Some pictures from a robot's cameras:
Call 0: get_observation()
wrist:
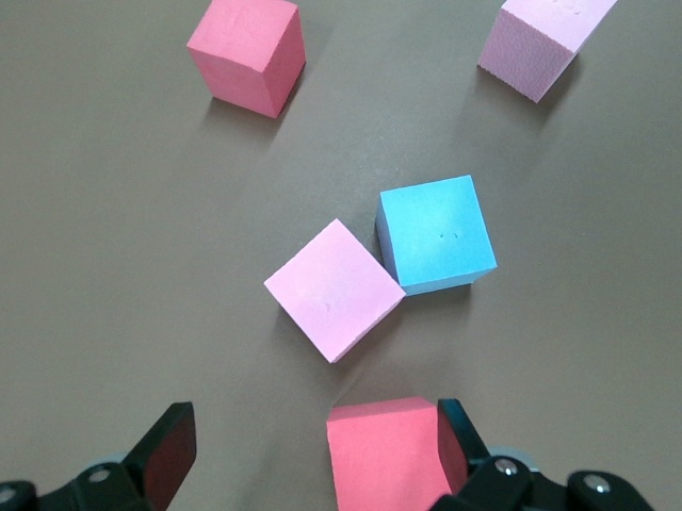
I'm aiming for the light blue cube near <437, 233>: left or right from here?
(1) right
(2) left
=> (1)
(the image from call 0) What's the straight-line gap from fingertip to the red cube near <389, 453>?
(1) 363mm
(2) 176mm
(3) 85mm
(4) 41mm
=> (3)
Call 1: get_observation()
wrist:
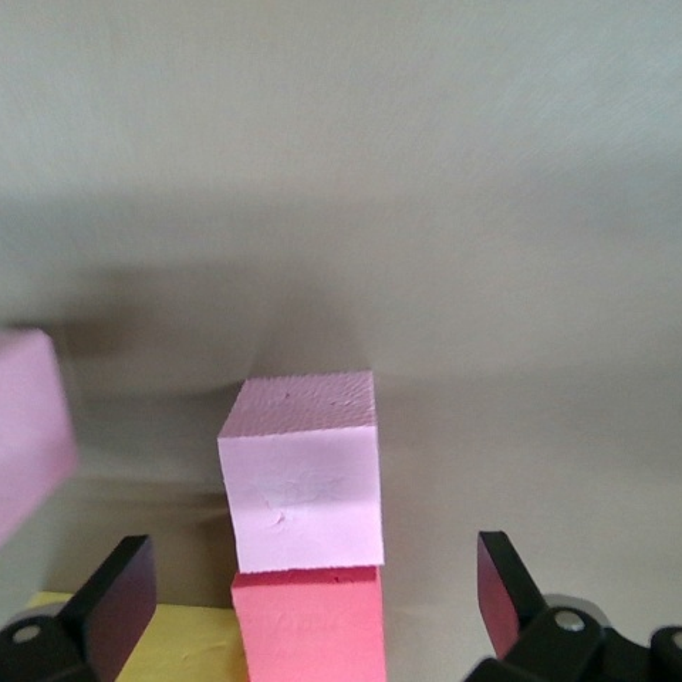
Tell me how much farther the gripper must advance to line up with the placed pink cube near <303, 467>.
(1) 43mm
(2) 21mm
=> (1)
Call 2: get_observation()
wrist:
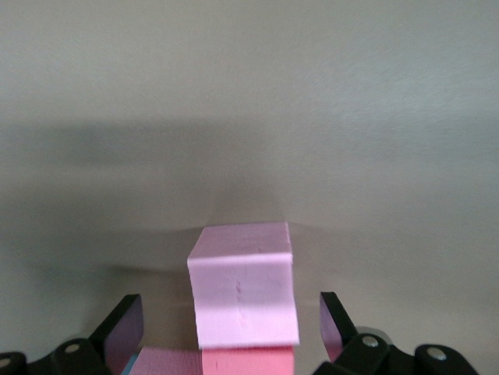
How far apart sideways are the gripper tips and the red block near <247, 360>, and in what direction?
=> Right 9mm
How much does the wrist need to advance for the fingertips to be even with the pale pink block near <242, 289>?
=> 17mm
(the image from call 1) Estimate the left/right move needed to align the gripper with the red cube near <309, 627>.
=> Left 7mm
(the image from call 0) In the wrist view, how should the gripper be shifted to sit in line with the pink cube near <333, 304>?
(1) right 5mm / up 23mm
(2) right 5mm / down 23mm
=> (1)
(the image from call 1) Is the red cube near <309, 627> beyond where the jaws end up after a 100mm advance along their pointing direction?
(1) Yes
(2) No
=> (2)
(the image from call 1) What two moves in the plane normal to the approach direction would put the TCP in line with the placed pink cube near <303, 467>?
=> Left 7mm / up 8mm
